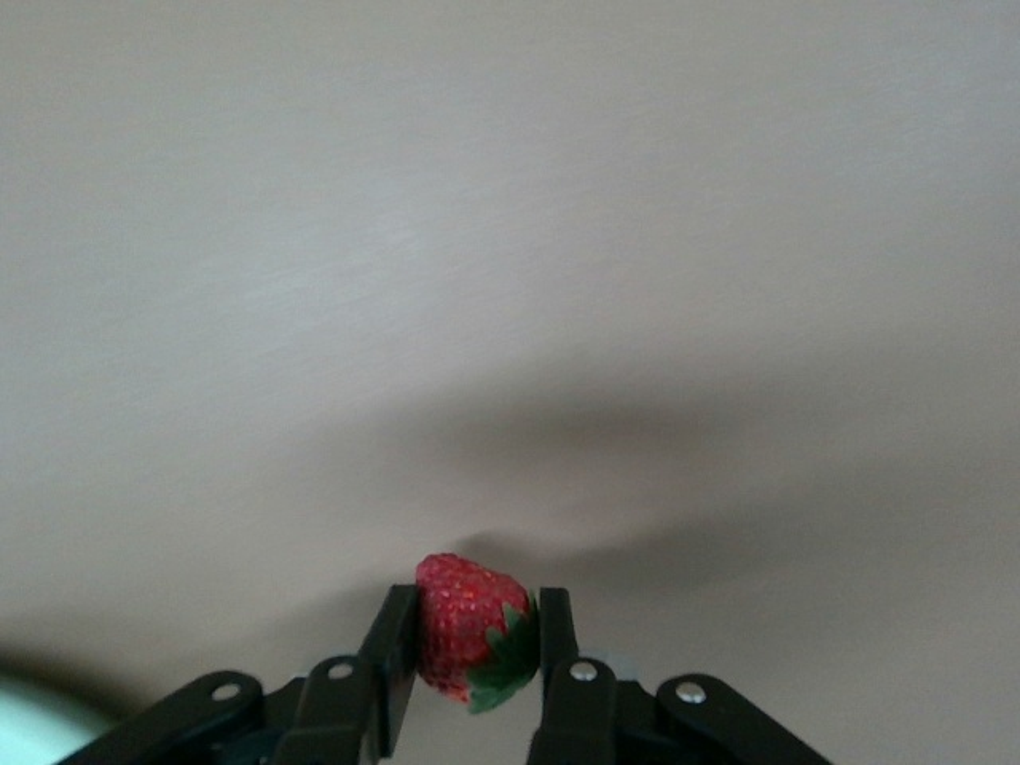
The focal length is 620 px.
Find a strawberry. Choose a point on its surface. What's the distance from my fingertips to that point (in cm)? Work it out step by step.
Where the fingertips would meet: pixel (476, 623), depth ≈ 16.4 cm
Strawberry: pixel (467, 625), depth ≈ 14.7 cm
Ahead = object depth - fingertip depth = 14.7 - 16.4 = -1.7 cm
Right of the fingertips ≈ -0.1 cm
Down from the fingertips ≈ -0.6 cm
Straight-line distance = sqrt(ahead^2 + right^2 + down^2) = sqrt((-1.7)^2 + (-0.1)^2 + (-0.6)^2) = 1.8 cm
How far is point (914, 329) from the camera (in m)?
0.193
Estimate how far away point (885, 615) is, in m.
0.201
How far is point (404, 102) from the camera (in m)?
0.183
